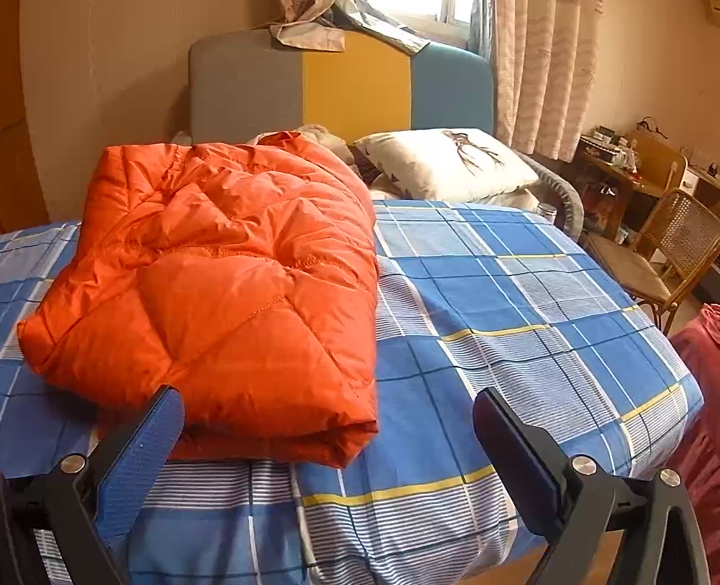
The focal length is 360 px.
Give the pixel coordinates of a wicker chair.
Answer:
(676, 252)

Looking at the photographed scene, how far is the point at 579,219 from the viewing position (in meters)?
0.95

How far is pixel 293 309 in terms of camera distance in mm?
220

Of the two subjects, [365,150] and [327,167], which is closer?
[327,167]

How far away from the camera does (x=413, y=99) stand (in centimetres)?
111.9

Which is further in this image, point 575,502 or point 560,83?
point 560,83

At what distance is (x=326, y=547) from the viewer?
188mm

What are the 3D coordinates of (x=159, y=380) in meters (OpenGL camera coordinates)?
(-0.116, -0.052, -0.179)

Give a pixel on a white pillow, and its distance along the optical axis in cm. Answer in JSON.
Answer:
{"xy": [445, 166], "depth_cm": 86.3}

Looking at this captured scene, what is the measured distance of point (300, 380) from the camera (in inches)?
7.65

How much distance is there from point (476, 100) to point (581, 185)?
0.82m

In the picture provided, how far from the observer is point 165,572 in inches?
6.06

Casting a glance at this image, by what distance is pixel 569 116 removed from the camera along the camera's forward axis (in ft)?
4.31

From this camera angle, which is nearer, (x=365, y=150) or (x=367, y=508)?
(x=367, y=508)

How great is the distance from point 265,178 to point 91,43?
150.7cm

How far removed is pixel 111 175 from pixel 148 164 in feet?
0.12

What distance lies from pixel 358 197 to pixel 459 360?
0.629 feet

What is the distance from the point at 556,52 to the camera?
1.12 m

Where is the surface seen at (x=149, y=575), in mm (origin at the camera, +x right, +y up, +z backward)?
(-134, -190, -148)
